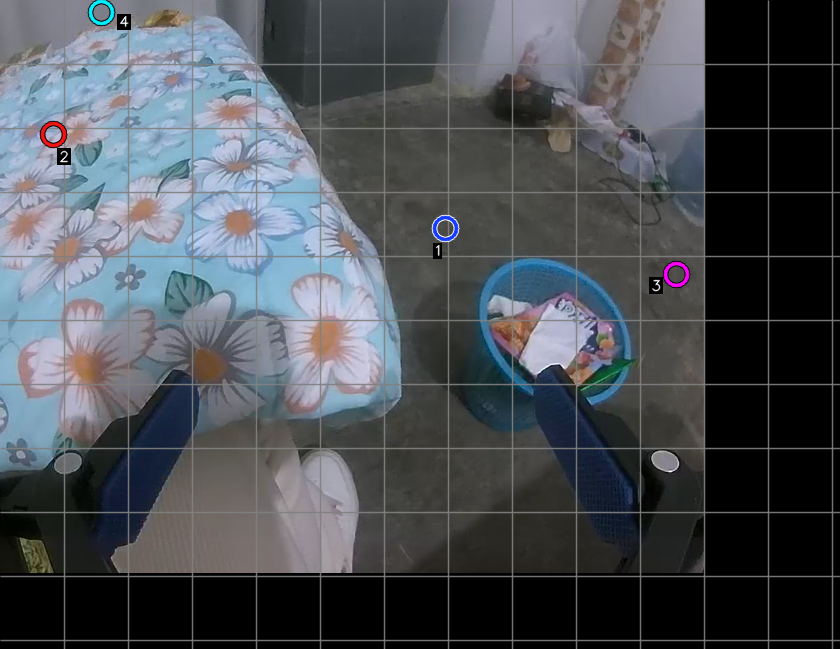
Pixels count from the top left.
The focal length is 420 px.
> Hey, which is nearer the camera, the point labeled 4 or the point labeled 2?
point labeled 2
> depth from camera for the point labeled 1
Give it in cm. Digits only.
97
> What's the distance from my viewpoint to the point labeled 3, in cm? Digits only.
93
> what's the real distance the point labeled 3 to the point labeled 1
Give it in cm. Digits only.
71
